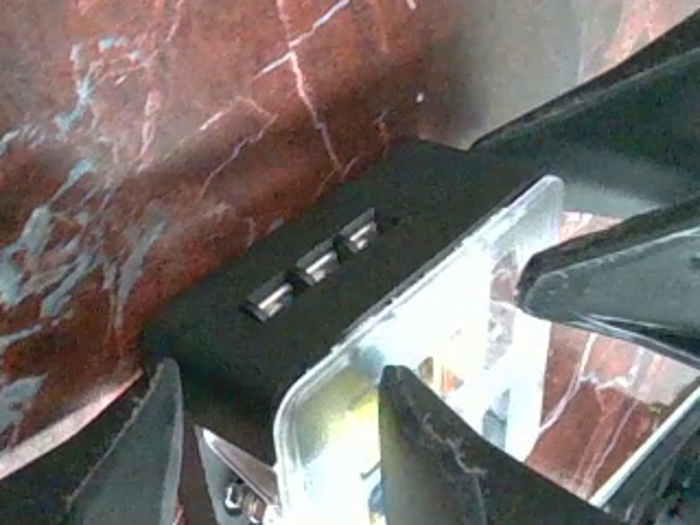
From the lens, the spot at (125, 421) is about 11 centimeters away.
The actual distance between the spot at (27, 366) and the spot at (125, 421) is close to 3 centimeters.
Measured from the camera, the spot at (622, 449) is 45 centimeters away.
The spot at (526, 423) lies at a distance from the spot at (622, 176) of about 6 centimeters.
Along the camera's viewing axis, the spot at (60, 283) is 13 centimeters out.
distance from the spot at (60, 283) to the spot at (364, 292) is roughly 5 centimeters
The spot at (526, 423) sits 21 centimeters from the camera.
